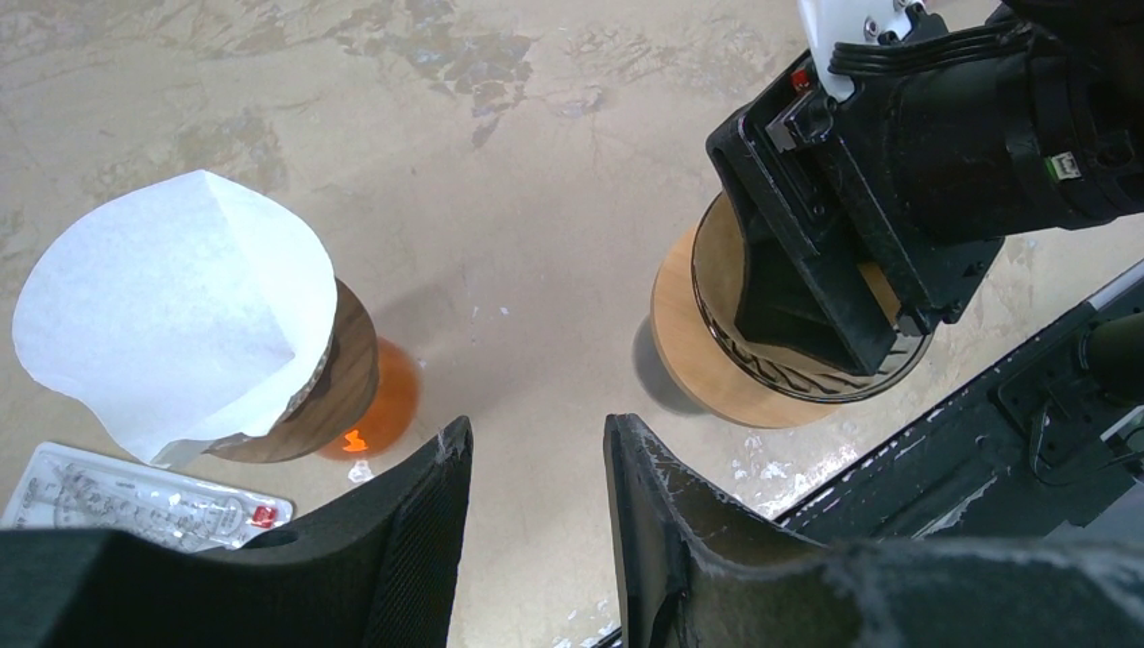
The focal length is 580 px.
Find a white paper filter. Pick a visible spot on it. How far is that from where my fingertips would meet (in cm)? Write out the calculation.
Where the fingertips would meet: pixel (550, 427), depth ≈ 14.8 cm
White paper filter: pixel (173, 323), depth ≈ 23.5 cm
Forward = object depth − fingertip depth = 23.5 − 14.8 = 8.7 cm
Right of the fingertips ≈ -15.9 cm
Down from the fingertips ≈ -2.8 cm
Total distance = √(forward² + right² + down²) = √(8.7² + (-15.9)² + (-2.8)²) = 18.3 cm
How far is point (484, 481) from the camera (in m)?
0.405
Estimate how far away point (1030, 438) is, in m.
0.433
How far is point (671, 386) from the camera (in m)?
0.432
